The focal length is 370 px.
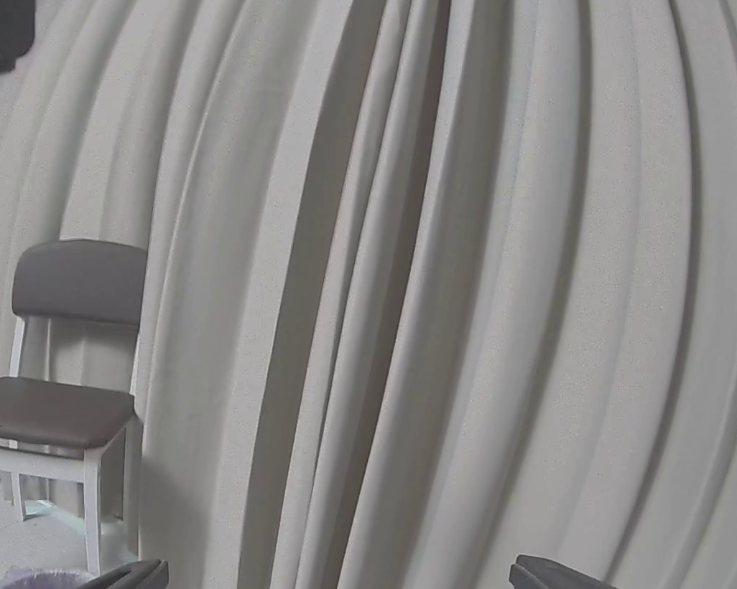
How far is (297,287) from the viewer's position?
61.8 cm

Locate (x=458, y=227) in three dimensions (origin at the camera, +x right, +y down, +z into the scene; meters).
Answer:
(0.147, -0.111, 0.613)

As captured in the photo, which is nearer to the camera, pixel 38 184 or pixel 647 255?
pixel 647 255

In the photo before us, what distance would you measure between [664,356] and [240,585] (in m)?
0.876

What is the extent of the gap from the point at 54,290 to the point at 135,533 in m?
0.652

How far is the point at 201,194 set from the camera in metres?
0.661

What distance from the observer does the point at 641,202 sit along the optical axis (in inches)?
22.45

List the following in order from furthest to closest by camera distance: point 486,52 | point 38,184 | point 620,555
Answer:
1. point 38,184
2. point 486,52
3. point 620,555

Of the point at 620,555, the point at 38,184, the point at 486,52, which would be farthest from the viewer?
the point at 38,184

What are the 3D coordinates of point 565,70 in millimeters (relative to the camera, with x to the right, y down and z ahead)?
(366, -430, 624)

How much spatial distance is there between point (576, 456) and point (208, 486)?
0.720m

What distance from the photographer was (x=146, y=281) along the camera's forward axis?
75.9cm

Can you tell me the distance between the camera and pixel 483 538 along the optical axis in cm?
57.1

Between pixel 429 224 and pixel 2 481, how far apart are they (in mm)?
1306

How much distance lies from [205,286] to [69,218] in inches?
22.25

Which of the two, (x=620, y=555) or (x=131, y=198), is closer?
(x=620, y=555)

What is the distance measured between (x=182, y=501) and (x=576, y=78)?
1.145 meters

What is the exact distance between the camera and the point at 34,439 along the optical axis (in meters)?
0.419

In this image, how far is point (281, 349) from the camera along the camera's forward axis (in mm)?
611

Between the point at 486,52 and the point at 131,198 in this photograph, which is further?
the point at 131,198

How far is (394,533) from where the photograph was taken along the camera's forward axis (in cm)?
57.6

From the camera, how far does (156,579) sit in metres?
0.064

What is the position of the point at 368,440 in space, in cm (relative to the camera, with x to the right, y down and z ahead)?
(0.3, 23.9, 58.1)
